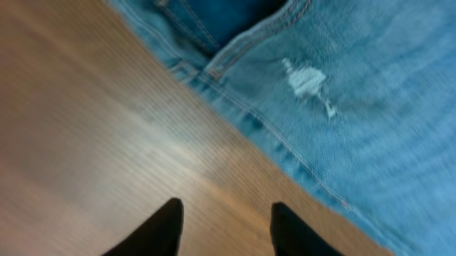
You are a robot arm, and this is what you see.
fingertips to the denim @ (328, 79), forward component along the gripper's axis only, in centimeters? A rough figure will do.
7
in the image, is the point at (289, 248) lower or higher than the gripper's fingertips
lower
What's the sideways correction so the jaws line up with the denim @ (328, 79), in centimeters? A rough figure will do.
6 to the right
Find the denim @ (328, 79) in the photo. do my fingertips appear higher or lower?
lower
